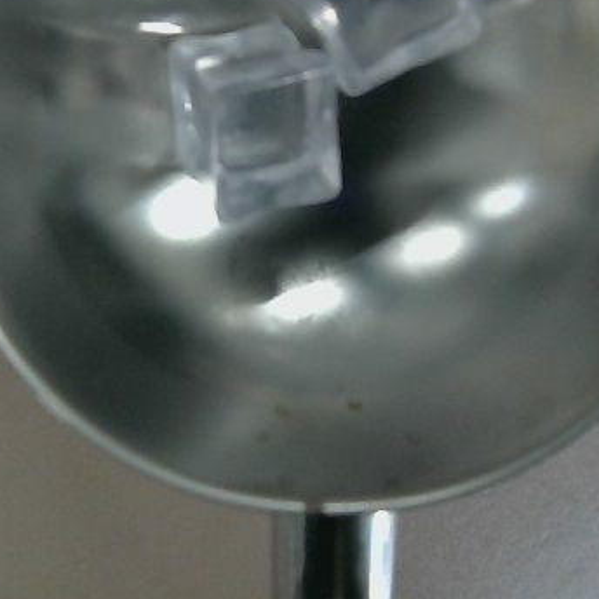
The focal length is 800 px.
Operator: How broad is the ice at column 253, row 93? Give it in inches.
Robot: 0.9 inches
